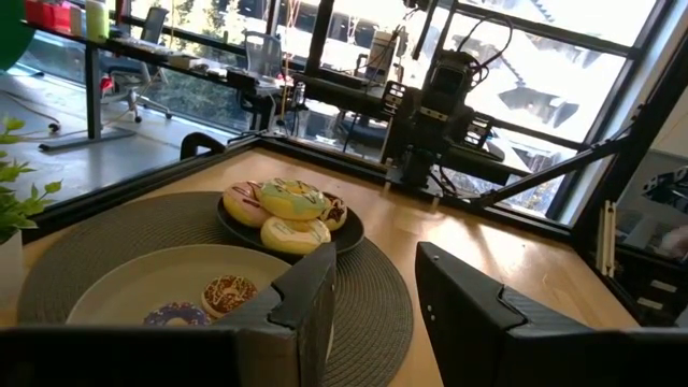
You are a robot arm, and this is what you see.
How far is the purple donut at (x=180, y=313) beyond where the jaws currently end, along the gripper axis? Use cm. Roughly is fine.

Approx. 13 centimetres

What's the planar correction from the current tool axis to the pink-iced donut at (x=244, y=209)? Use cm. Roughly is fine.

14 centimetres left and 10 centimetres down

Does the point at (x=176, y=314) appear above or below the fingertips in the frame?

Below

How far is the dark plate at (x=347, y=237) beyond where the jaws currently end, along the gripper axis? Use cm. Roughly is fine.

Approx. 33 centimetres

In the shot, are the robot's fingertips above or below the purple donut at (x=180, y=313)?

Above

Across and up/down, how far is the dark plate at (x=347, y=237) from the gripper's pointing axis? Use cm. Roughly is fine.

1 centimetre left and 16 centimetres down

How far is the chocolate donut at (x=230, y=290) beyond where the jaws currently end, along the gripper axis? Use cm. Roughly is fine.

Approx. 17 centimetres

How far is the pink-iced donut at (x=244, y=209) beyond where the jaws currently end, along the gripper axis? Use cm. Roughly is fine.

Approx. 30 centimetres

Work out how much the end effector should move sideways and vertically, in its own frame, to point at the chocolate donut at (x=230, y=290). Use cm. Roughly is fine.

12 centimetres left and 13 centimetres down

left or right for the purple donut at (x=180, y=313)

Left

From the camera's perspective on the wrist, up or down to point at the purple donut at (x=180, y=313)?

Down

